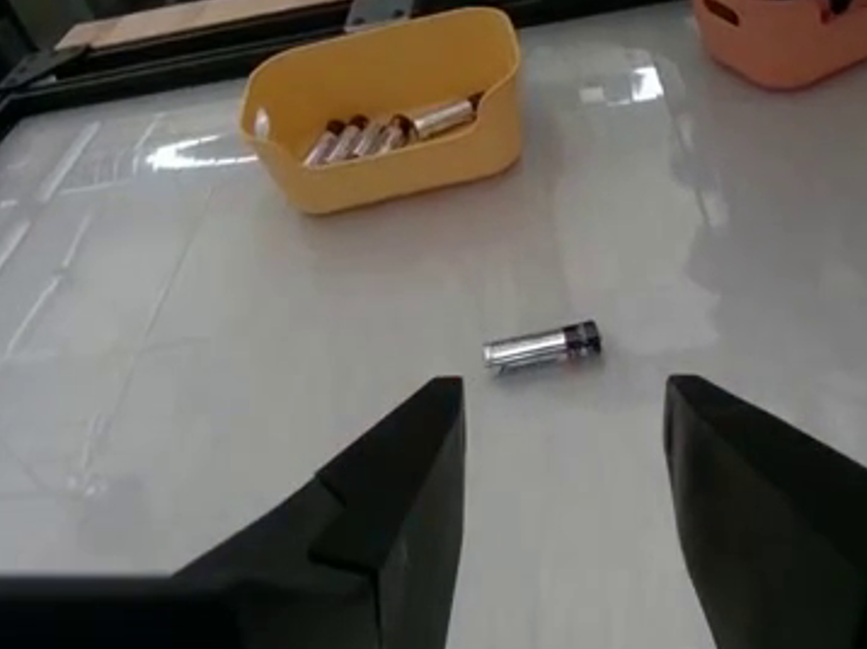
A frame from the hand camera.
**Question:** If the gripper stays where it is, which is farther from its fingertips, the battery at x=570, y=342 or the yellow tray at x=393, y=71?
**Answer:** yellow tray

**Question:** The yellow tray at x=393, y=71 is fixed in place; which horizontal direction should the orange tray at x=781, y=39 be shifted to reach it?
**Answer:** left

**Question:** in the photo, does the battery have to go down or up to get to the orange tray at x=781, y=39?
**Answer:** up

